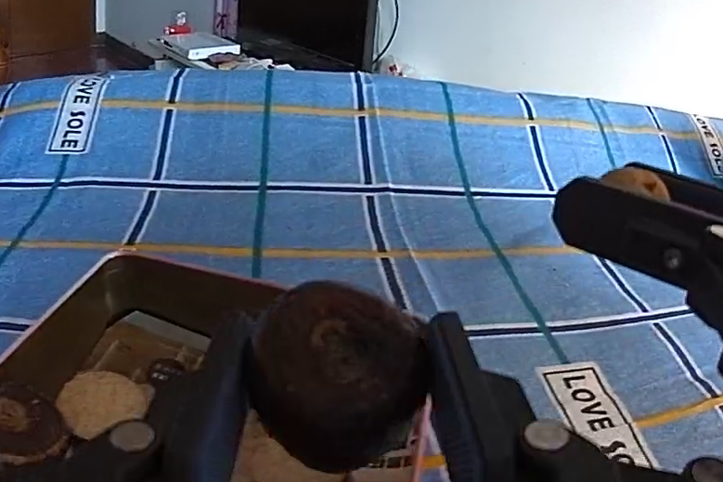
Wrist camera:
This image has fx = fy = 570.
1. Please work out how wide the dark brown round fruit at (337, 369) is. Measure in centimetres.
3.4 centimeters
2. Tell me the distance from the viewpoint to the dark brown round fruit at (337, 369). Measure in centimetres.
10.3 centimeters
